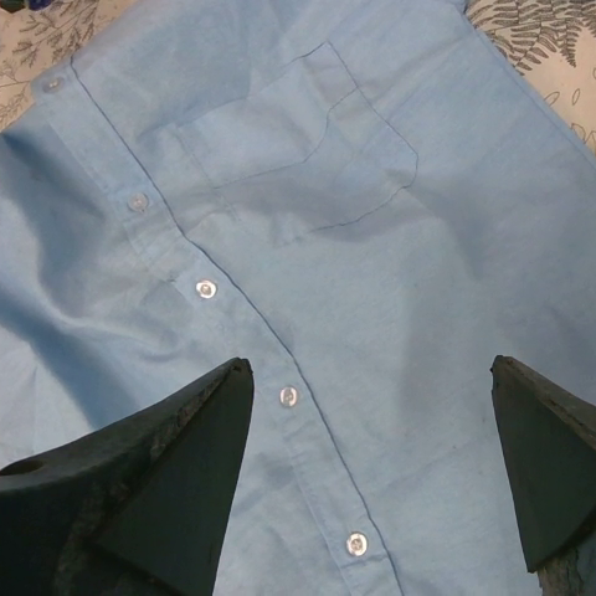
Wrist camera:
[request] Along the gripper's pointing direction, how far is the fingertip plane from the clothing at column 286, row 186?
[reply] 18.2 cm.
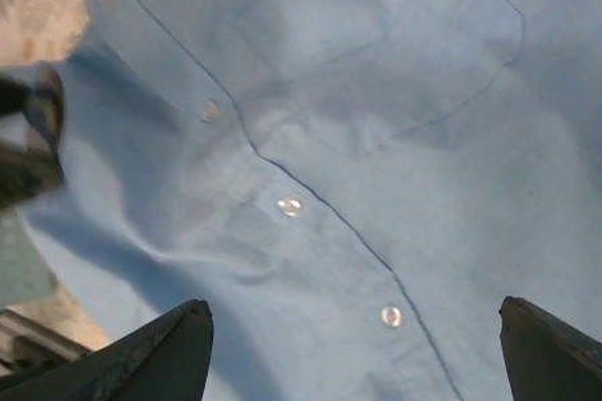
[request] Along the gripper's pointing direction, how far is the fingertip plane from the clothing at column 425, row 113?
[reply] 13.2 cm.
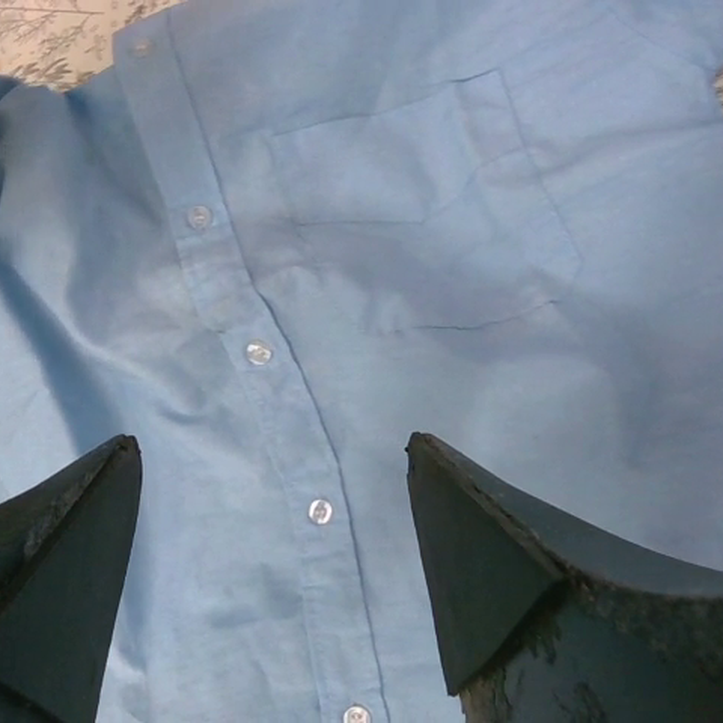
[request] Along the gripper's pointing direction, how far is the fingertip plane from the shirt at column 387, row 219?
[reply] 17.4 cm.
